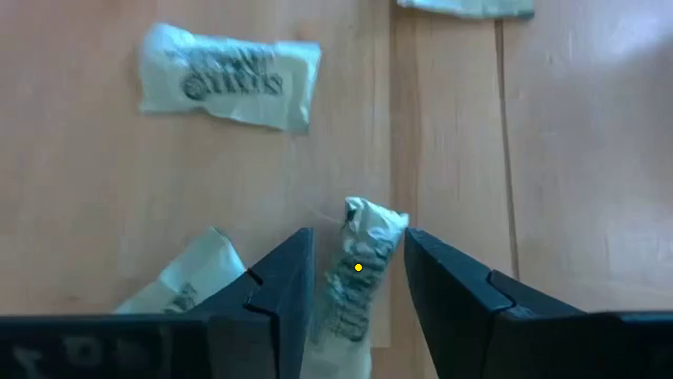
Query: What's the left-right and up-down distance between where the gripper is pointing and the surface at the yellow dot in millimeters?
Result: 3 mm left, 1 mm down
